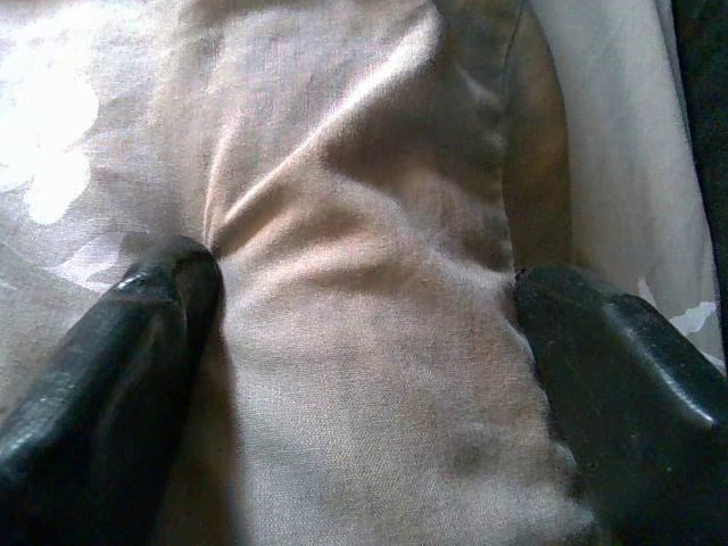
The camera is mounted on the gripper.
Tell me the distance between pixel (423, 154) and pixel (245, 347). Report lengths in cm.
Approximately 5.4 centimeters.
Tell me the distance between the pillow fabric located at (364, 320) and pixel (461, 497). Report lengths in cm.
Approximately 3.3 centimeters.
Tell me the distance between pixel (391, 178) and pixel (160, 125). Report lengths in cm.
Approximately 5.6 centimeters.
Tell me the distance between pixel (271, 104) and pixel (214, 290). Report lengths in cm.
Approximately 4.3 centimeters.
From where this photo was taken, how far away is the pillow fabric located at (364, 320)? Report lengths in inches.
Roughly 3.4 inches.
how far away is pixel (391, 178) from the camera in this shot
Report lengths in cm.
Maybe 9.5 centimeters.
